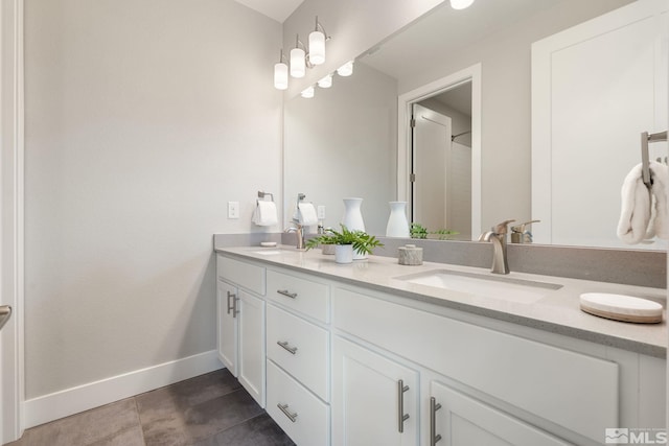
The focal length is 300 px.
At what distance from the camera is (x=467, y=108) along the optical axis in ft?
3.93

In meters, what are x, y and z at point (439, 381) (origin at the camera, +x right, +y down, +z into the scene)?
(0.25, 0.38, 0.70)

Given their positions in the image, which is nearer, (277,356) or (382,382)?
(382,382)

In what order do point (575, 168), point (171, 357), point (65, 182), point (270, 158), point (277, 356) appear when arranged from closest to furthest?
point (575, 168)
point (277, 356)
point (65, 182)
point (171, 357)
point (270, 158)

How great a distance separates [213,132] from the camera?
6.37ft

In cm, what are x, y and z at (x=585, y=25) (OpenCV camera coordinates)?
(77, -60, 90)

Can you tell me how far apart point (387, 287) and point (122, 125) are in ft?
5.66

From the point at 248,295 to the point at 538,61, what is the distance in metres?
1.54

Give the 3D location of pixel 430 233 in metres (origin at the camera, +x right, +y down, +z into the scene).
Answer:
(0.44, 0.05, 1.36)

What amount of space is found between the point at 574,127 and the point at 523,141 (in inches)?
5.7

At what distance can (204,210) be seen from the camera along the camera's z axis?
191 cm

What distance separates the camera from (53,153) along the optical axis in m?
1.46

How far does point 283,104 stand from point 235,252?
1243mm

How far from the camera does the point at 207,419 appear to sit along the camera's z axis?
1463 mm

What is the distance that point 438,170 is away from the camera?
1.34 metres

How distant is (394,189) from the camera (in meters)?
1.52

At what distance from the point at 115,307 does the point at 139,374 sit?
416mm

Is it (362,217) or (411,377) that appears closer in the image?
(411,377)

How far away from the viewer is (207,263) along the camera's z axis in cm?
194

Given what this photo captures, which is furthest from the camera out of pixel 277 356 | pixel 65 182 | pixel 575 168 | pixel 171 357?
pixel 171 357

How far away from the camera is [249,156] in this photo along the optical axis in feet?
6.89

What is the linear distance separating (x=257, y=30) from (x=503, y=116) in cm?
187

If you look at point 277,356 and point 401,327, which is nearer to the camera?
point 401,327
